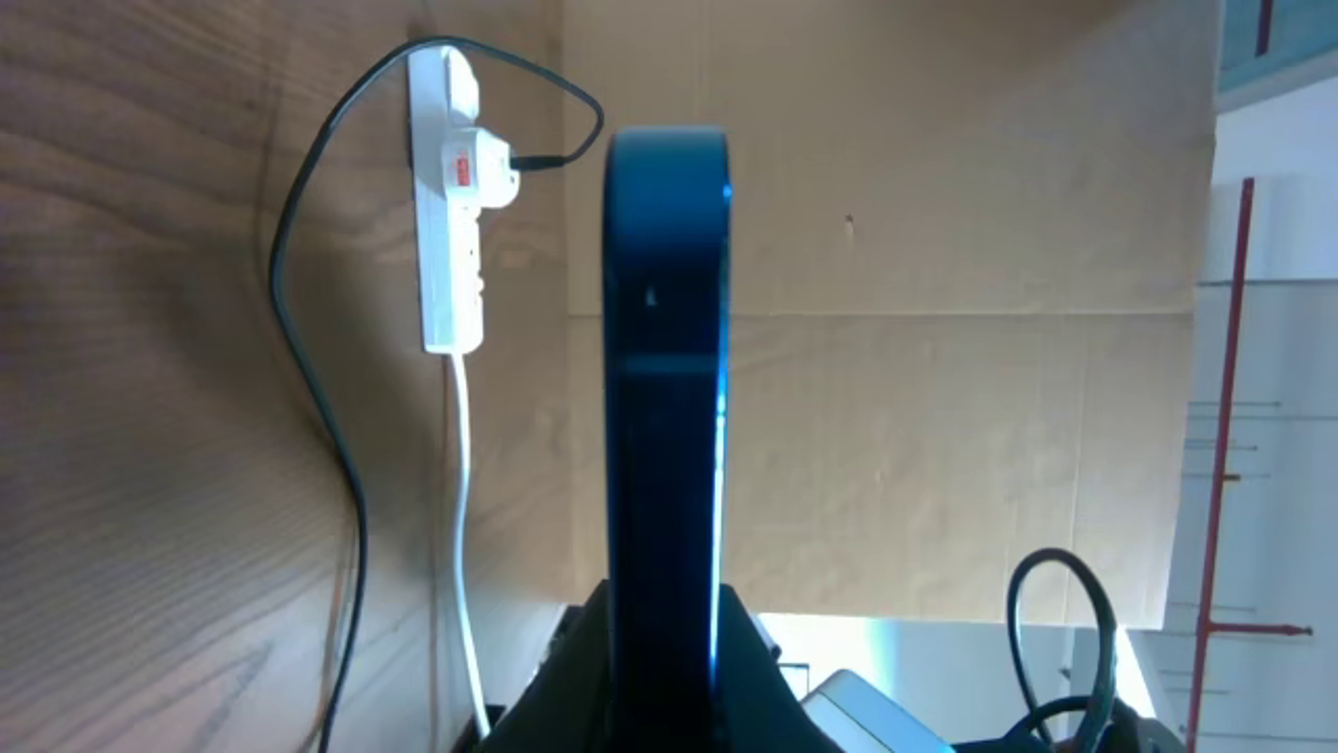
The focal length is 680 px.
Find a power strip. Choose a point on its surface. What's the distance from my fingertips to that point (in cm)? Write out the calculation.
Where the fingertips would meet: at (667, 618), depth ≈ 9.5 cm
Power strip: at (467, 180), depth ≈ 44.2 cm
Forward = object depth - fingertip depth = 44.2 - 9.5 = 34.7 cm
Right of the fingertips ≈ -13.4 cm
Down from the fingertips ≈ -16.2 cm
Distance = sqrt(forward^2 + right^2 + down^2) = sqrt(34.7^2 + (-13.4)^2 + (-16.2)^2) = 40.6 cm
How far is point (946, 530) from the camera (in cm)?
90.1
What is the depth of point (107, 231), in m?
0.230
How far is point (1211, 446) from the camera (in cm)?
327.9
